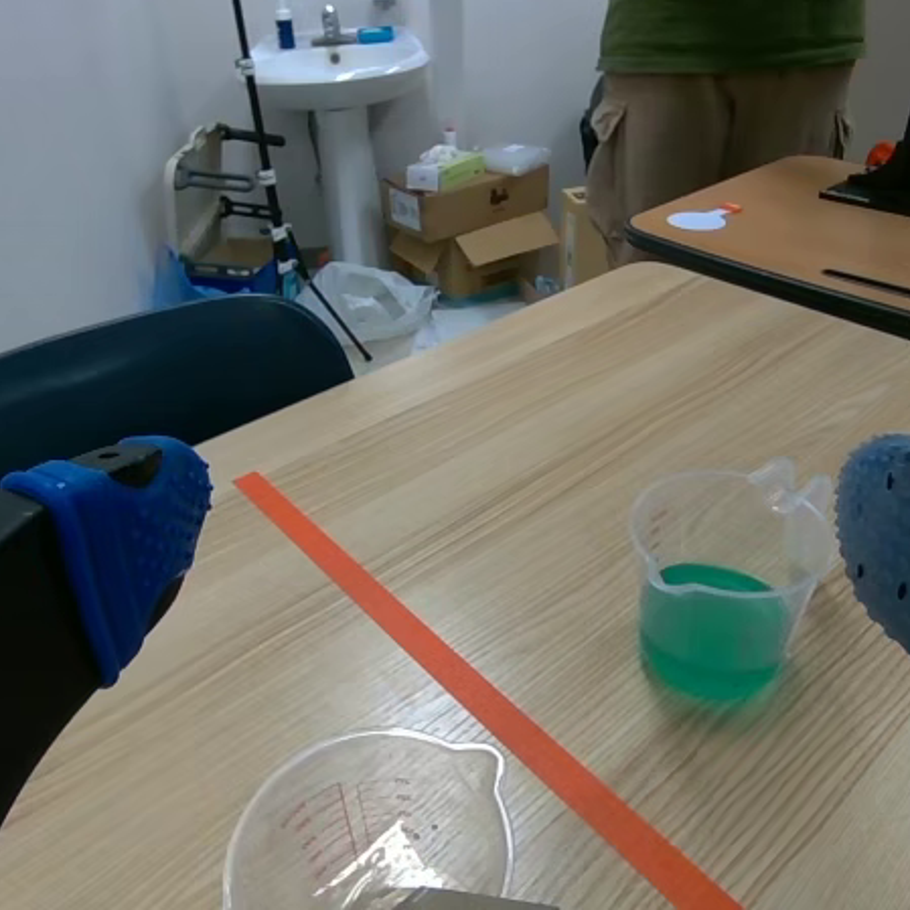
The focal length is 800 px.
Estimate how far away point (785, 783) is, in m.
0.359
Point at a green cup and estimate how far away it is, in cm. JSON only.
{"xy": [722, 609], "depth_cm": 35.3}
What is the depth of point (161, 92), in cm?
220.7
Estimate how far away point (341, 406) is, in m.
0.659
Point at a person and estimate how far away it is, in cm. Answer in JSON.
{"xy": [738, 59], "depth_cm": 117.5}
